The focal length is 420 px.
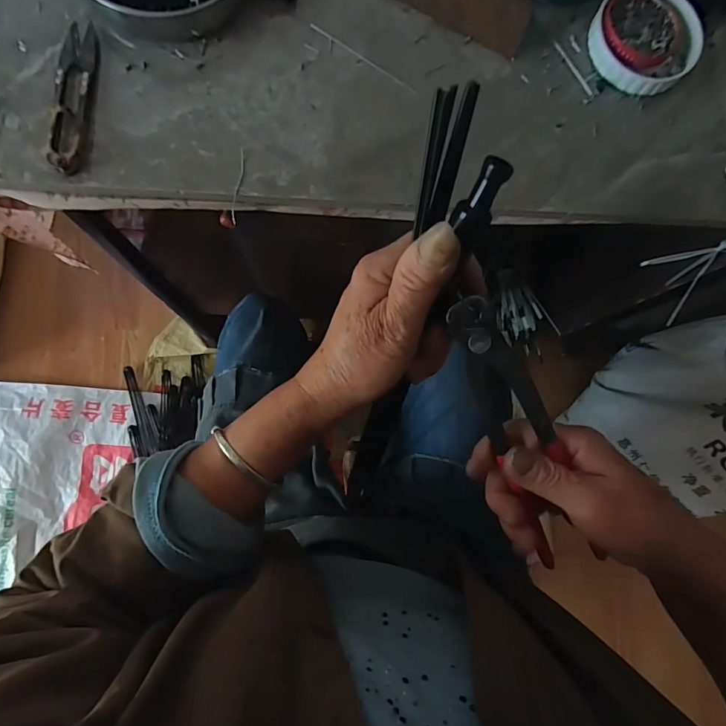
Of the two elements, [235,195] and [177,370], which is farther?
[177,370]

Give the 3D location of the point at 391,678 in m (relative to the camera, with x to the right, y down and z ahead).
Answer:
(0.014, 0.158, 0.196)

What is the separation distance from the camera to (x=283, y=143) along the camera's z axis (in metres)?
0.343

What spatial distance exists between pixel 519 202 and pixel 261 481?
0.952ft

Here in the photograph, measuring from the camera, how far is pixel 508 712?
17.6 cm

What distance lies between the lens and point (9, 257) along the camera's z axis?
1063 millimetres

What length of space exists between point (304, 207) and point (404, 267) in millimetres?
170

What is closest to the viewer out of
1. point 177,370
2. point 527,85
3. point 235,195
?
point 235,195

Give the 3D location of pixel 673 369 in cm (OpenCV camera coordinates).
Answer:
(63.8, 1.9, 87.5)

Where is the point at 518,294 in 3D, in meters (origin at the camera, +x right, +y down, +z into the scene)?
(0.405, -0.171, 1.129)

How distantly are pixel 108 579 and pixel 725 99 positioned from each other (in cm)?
59.5

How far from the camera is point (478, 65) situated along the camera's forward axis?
14.79 inches

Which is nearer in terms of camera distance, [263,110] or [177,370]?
[263,110]

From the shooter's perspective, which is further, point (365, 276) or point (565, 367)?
point (565, 367)

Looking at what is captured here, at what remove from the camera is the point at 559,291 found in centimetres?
99.5

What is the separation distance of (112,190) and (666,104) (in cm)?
46.0

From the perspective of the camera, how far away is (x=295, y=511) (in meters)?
0.433

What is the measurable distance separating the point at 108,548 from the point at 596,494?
27.3 cm

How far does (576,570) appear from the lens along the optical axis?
584mm

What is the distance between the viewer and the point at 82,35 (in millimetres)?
345

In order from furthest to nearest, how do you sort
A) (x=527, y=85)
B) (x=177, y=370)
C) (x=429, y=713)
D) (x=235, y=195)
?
(x=177, y=370) → (x=527, y=85) → (x=235, y=195) → (x=429, y=713)

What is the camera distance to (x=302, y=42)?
0.362 meters

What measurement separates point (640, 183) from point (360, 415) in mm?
779
